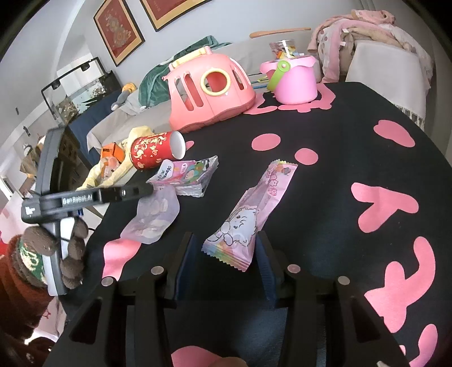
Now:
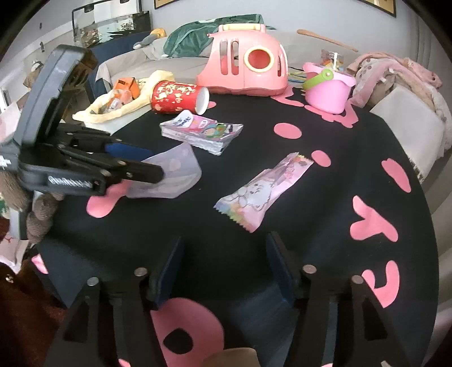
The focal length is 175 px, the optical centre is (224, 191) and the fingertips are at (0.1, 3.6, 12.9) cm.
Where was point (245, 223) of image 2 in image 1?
[236, 262]
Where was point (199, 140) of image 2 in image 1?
[180, 188]
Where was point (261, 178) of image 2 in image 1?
[242, 207]
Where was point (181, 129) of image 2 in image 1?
[165, 181]
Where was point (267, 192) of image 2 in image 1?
[252, 222]
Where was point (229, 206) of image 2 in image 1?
[216, 247]
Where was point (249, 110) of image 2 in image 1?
[225, 135]
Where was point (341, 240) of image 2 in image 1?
[351, 241]
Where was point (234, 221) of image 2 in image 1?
[224, 262]
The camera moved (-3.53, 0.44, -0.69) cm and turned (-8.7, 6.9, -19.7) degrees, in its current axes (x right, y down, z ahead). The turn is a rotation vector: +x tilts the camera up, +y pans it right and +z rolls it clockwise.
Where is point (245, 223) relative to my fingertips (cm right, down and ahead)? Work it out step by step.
Match in image 1: (236, 262)
Lens distortion: small
Corrected for the turn = (236, 262) rotated by (8.7, -6.9, 19.7) degrees = (196, 230)
Parallax in x = 196 - 245 = -49 px
Pixels from centre = 196 - 224 = -28 px
Depth = (focal length * move right - pixels from centre * move ahead) / parallax = (175 * (-3.53) - (-28) * (-0.69)) / (-49) = (-617.75 - 19.32) / (-49) = -637.07 / (-49) = 13.0 cm
Right of the camera = (x - centre x) * depth / focal length = (245 - 224) * 13.0 / 175 = 1.6 cm
Down from the camera = (y - centre y) * depth / focal length = (223 - 191) * 13.0 / 175 = 2.4 cm
Offset = (right, down, depth) - fingertips = (1.6, 2.4, 13.0) - (0.1, 3.6, 12.9) = (1.5, -1.2, 0.1) cm
Between the fingers? maybe
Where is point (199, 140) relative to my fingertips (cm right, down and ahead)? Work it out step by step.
Match in image 1: (180, 188)
Lens distortion: small
Corrected for the turn = (180, 188) rotated by (8.7, -6.9, 19.7) degrees = (165, 142)
Parallax in x = 165 - 199 = -34 px
Pixels from centre = 165 - 224 = -59 px
Depth = (focal length * move right - pixels from centre * move ahead) / parallax = (175 * (-3.53) - (-59) * (-0.69)) / (-34) = (-617.75 - 40.71) / (-34) = -658.46 / (-34) = 19.4 cm
Right of the camera: about -2.9 cm
Down from the camera: about -5.9 cm
Offset = (right, down, depth) - fingertips = (-2.9, -5.9, 19.4) - (0.1, 3.6, 12.9) = (-3.0, -9.5, 6.5) cm
Between the fingers? no
